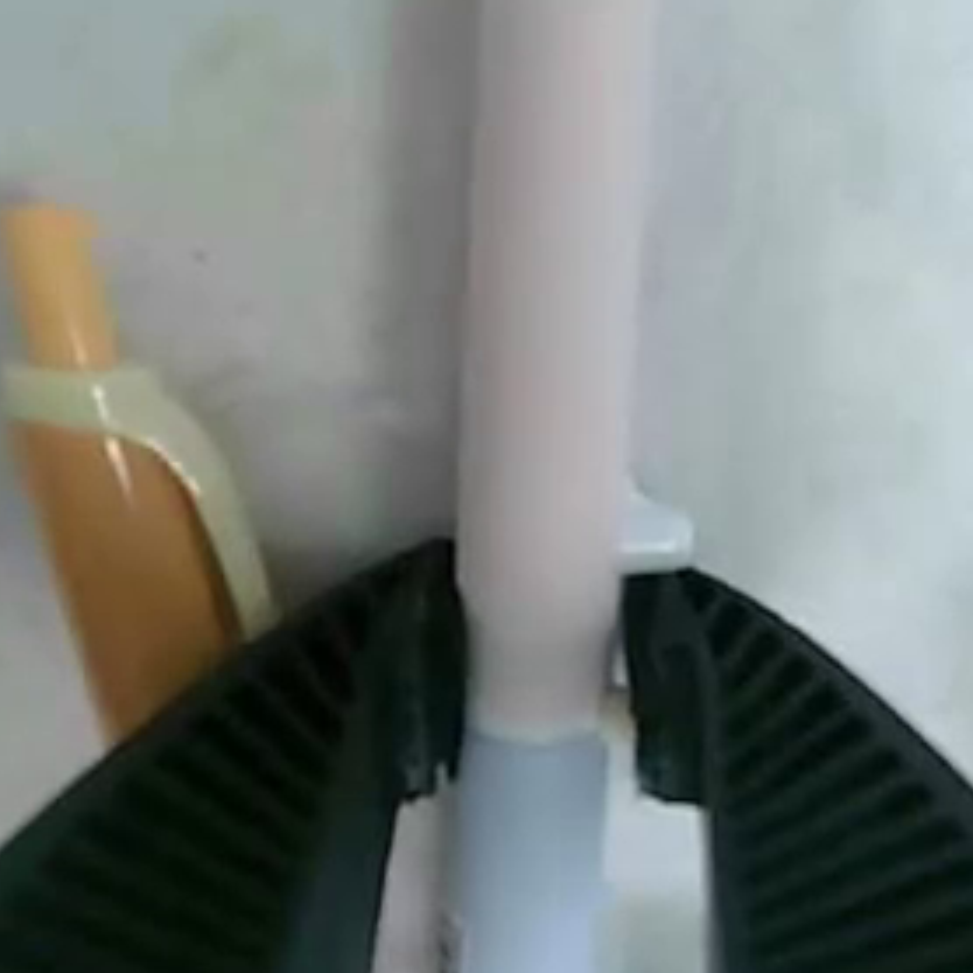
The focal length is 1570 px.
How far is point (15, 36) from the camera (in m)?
0.107
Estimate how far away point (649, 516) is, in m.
0.117
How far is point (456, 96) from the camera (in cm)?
11.1
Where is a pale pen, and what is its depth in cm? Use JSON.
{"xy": [561, 141], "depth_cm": 10.6}
